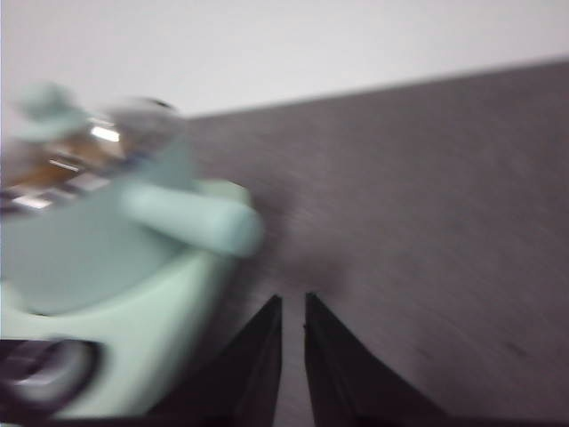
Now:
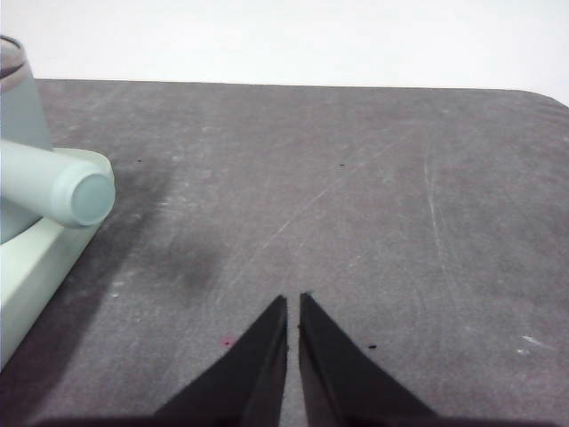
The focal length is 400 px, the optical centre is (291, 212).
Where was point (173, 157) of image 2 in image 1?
[296, 176]
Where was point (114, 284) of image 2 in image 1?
[259, 297]
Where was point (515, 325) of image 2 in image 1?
out of view
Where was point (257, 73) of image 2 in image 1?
[365, 79]
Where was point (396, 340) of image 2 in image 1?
[541, 348]
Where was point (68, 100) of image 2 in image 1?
[203, 136]
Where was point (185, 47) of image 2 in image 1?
[295, 68]
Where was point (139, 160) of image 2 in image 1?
[266, 182]
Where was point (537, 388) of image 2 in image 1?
out of view
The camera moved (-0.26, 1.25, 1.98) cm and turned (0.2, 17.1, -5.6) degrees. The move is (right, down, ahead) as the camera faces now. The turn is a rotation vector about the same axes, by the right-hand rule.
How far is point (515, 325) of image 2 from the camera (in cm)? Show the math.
Same point in image 1: out of view, so can't triangulate
Depth ~ 26.8 cm
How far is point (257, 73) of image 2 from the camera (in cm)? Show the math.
Same point in image 1: (365, 79)
Lens distortion: small
Corrected for the turn = (365, 79) rotated by (-0.2, -17.1, 5.6) degrees = (257, 84)
Parallax in y = 84 - 73 = 11 px
Pixels from centre = 84 - 212 = -128 px
Depth = (focal length * move down - pixels from centre * move ahead) / parallax = (400 * 1.25 - (-128) * 1.98) / 11 = (500 - (-253.44)) / 11 = 753.44 / 11 = 68.5 cm
